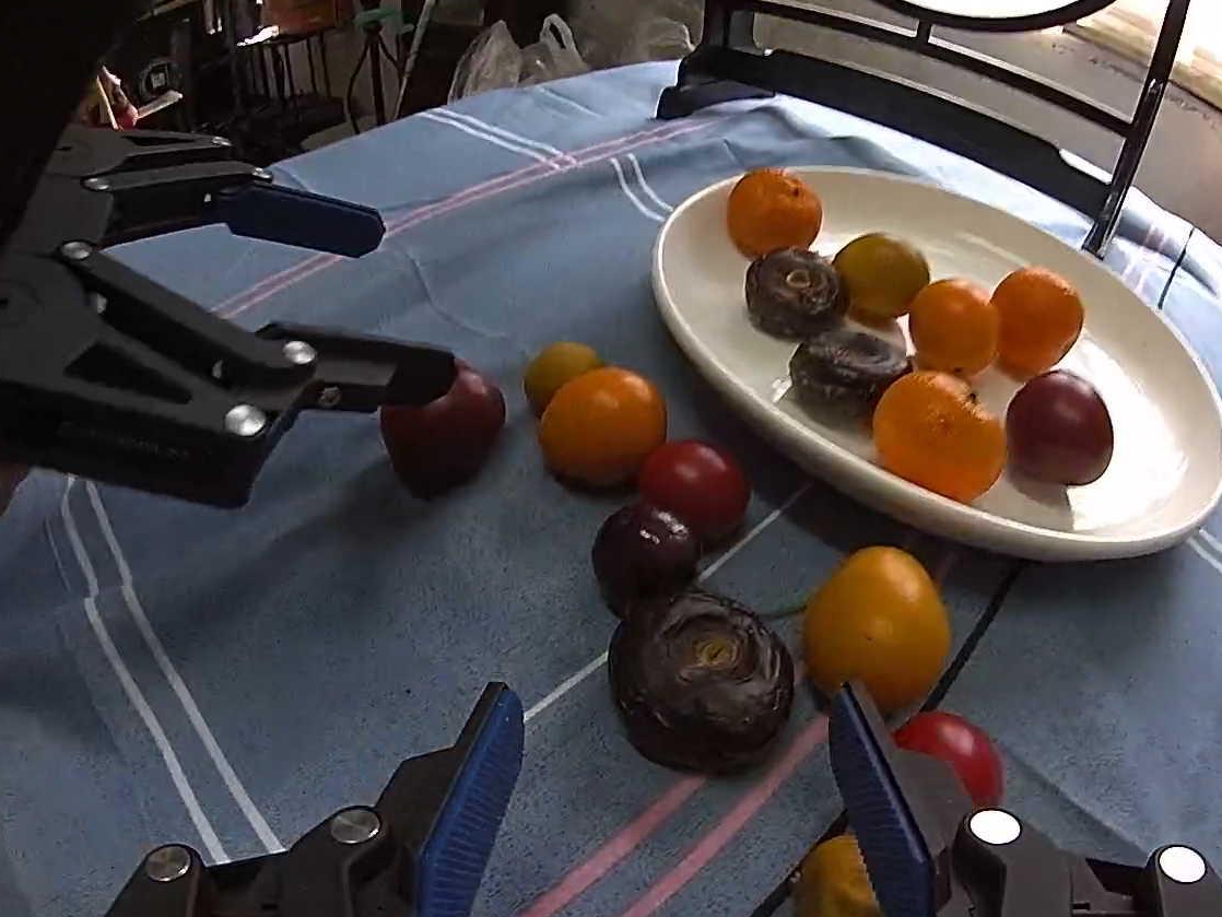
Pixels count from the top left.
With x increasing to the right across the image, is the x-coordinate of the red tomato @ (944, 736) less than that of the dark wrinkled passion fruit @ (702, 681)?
no
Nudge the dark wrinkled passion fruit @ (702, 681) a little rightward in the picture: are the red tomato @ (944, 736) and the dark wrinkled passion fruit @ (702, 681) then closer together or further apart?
closer together
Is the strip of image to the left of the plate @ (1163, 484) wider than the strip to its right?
yes
